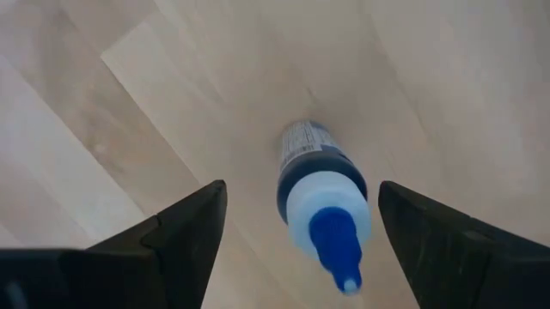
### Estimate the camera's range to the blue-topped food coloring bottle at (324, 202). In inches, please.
3.4 inches

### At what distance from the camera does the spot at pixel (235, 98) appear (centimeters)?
16.6 centimeters

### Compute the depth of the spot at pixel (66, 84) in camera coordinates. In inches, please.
6.5 inches

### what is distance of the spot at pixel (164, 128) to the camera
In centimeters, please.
17.1 centimeters

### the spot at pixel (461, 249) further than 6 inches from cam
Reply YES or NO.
NO

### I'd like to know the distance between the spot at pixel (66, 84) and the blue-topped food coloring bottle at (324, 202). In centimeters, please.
17.0 centimeters

